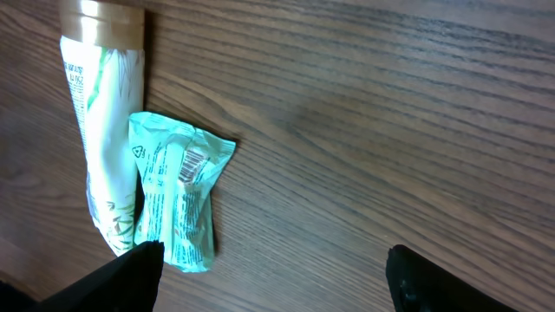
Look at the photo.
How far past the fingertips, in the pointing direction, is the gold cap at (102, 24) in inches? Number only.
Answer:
4
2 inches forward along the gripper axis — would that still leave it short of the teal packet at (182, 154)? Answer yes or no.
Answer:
yes
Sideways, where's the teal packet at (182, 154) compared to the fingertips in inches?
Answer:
left: 3
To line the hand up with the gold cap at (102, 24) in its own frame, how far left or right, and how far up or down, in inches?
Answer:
left: 4; up: 3
